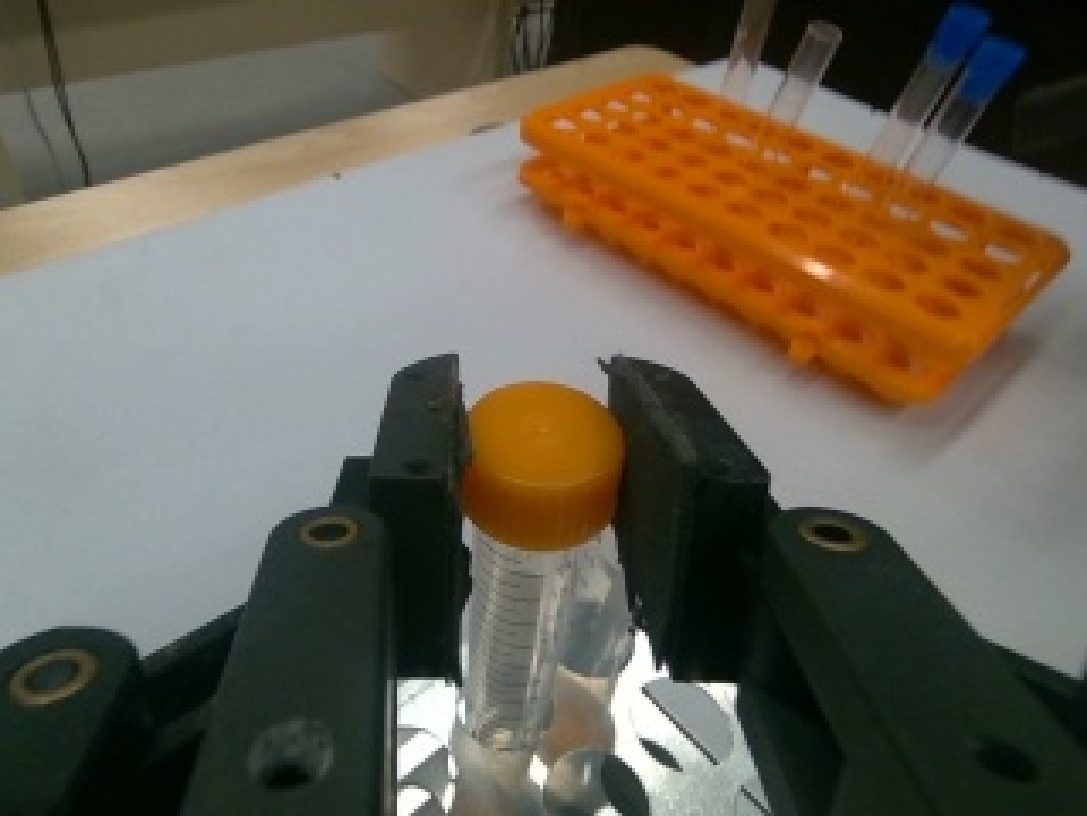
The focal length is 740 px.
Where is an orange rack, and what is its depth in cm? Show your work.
Position in the image: (850, 256)
Endpoints: (523, 133), (1001, 329)
Apparent size = √((1001 − 523)² + (329 − 133)²) = 517 px
Physical size ≈ 23.6 cm
Distance = focal length × physical size / apparent size = 740 × 23.6 / 517 = 33.8 cm
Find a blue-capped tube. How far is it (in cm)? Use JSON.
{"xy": [946, 52], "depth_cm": 30.0}
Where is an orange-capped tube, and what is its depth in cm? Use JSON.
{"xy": [541, 481], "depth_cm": 9.5}
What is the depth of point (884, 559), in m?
0.069
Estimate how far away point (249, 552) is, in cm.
24.9
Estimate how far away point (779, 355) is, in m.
0.339
